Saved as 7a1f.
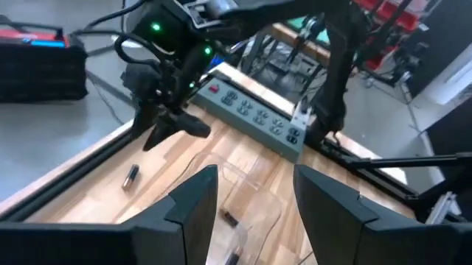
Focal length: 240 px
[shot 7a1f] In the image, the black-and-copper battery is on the left.
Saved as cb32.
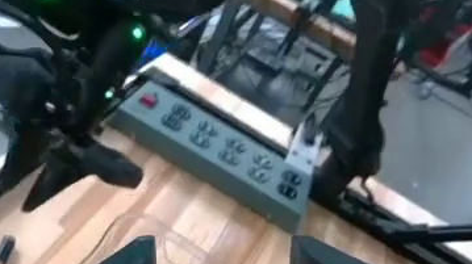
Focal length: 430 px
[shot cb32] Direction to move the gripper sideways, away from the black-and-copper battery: right.
